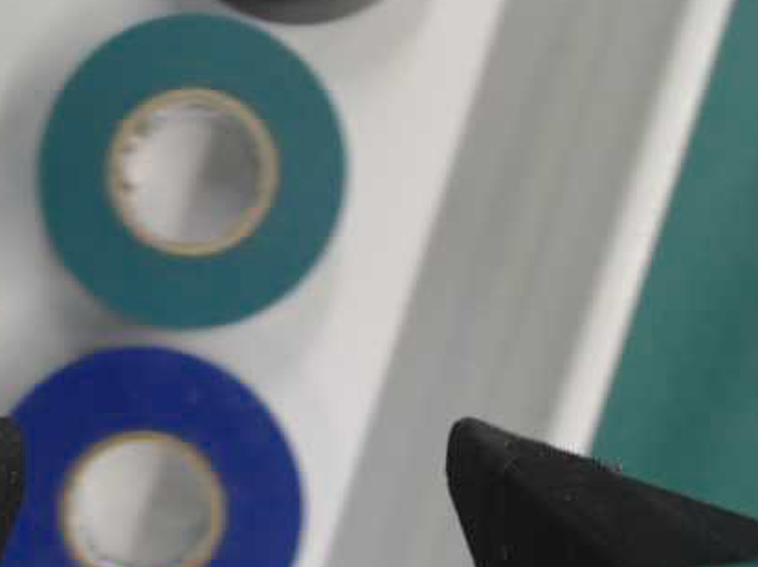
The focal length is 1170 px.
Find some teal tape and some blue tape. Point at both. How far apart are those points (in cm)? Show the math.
Teal tape: pixel (164, 289), depth ~ 26.1 cm
Blue tape: pixel (127, 389), depth ~ 26.2 cm
Difference across the image ~ 2.4 cm
Depth difference = 26.2 - 26.1 = 0.1 cm
Total distance = sqrt(difference across the image**2 + depth difference**2) = sqrt(2.4**2 + 0.1**2) = 2.4 cm
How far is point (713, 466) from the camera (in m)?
0.285
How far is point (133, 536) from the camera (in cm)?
28.3
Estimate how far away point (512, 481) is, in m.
0.138
